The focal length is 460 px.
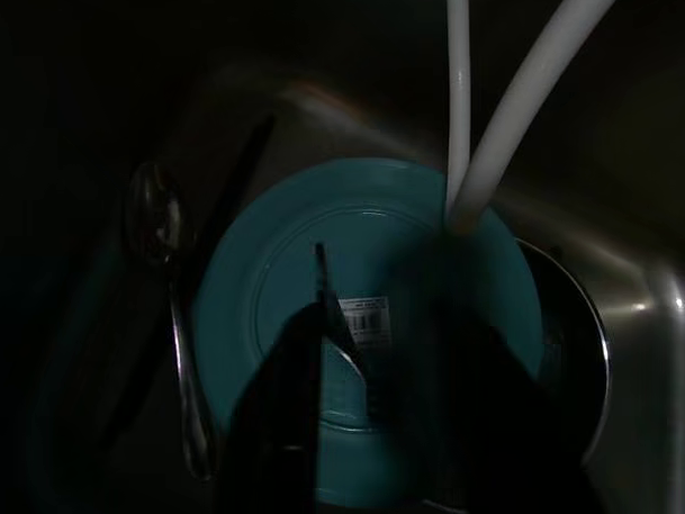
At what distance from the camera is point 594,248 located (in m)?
0.342

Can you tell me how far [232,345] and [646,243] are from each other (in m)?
0.308

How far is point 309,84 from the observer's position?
311mm

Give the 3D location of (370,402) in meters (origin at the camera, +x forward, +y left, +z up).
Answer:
(0.232, -0.014, -0.073)

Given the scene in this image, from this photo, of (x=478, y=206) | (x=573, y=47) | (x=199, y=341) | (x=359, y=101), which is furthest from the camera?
(x=359, y=101)

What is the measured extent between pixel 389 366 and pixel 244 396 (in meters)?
0.163

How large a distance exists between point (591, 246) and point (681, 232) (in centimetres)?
5.8

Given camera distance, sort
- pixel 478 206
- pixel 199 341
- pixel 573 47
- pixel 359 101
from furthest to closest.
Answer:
pixel 359 101 > pixel 199 341 > pixel 478 206 > pixel 573 47

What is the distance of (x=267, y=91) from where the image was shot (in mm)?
310

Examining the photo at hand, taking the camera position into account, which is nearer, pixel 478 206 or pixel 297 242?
pixel 478 206

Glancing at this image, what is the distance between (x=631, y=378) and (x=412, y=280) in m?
0.213

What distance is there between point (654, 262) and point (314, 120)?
0.280 meters

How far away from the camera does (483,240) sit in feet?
0.802

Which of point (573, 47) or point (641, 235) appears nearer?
point (573, 47)

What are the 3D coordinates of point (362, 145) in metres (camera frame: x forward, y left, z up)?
(0.325, -0.015, 0.080)

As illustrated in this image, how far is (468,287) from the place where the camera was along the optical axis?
9.47 inches

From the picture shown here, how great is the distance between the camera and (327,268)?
0.253 metres

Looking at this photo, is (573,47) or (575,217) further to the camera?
(575,217)

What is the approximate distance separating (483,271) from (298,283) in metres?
0.099

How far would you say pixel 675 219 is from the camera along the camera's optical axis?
31.3 centimetres

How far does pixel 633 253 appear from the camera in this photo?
0.344 meters

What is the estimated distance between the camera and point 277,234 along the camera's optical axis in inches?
9.97

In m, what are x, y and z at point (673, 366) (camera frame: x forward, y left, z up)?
(0.350, -0.255, -0.084)
